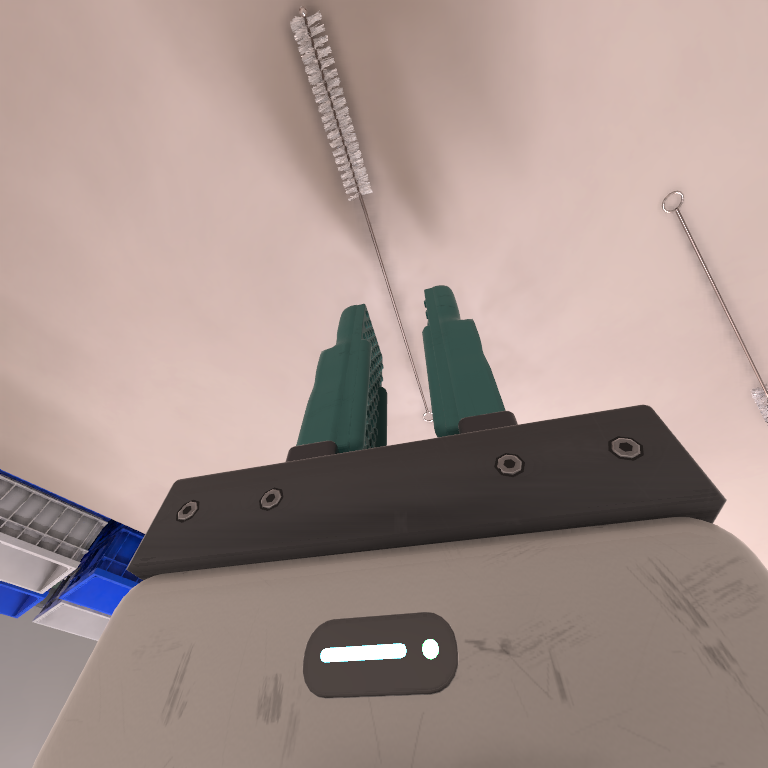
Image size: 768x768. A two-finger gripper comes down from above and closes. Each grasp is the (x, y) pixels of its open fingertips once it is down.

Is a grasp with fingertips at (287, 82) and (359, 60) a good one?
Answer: Yes

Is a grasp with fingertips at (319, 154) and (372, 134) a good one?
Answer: Yes

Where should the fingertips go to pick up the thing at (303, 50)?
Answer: [[301, 171], [398, 139]]

